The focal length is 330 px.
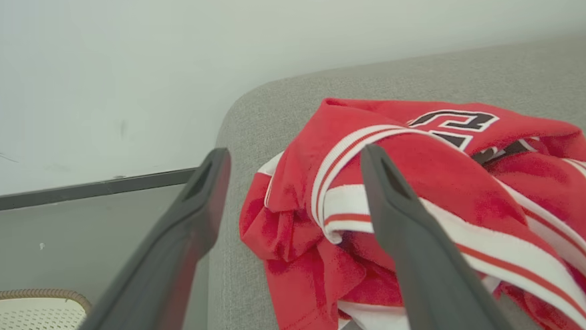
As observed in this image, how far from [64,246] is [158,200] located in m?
0.196

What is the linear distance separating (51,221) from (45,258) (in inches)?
3.33

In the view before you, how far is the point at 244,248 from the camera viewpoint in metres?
0.253

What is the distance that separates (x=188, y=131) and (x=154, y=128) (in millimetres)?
62

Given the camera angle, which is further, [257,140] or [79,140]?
[79,140]

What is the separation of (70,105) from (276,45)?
14.00 inches

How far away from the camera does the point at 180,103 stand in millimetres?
545

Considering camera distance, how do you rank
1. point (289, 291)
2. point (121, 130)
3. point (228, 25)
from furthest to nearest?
1. point (121, 130)
2. point (228, 25)
3. point (289, 291)

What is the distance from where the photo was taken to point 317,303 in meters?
0.184

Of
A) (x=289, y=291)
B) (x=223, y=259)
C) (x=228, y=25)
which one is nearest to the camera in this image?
(x=289, y=291)

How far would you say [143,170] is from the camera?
672mm

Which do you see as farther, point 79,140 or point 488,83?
point 79,140

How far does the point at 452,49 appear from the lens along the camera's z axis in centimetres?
51.3

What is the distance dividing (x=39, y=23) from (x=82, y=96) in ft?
0.424

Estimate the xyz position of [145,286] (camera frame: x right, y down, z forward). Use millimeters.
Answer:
(-29, 24, 64)

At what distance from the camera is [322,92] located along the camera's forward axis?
1.128 feet

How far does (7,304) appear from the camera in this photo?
17.65 inches

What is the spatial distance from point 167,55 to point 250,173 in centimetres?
28.4

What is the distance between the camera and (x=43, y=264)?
0.612 metres

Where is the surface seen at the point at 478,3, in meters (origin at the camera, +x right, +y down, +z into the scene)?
(0.257, -0.225, 0.455)

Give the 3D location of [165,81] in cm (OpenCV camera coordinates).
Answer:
(-20.2, -13.2, 50.5)

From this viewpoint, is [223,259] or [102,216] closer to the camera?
[223,259]

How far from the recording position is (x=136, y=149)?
24.43 inches
